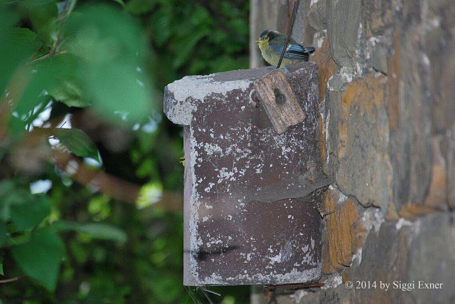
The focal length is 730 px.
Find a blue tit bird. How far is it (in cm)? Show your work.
Location: (277, 46)
Edges: (256, 41), (309, 57)
Apparent size = sqrt((309 - 256)^2 + (57 - 41)^2) = 55 px
Actual size: about 8.6 cm
Depth = focal length * actual size / apparent size = 730 * 8.6 / 55 = 114.1 cm
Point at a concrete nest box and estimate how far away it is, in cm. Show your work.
Location: (249, 176)
Edges: (246, 69), (253, 284)
Apparent size = sqrt((253 - 246)^2 + (284 - 69)^2) = 215 px
Actual size: about 29.3 cm
Depth = focal length * actual size / apparent size = 730 * 29.3 / 215 = 99.5 cm
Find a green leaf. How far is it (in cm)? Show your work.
Location: (92, 230)
Edges: (53, 223), (126, 235)
Apparent size = sqrt((126 - 53)^2 + (235 - 223)^2) = 74 px
Actual size: about 8.6 cm
Depth = focal length * actual size / apparent size = 730 * 8.6 / 74 = 84.8 cm
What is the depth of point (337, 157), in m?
0.978
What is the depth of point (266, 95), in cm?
98.8
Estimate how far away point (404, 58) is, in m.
0.792
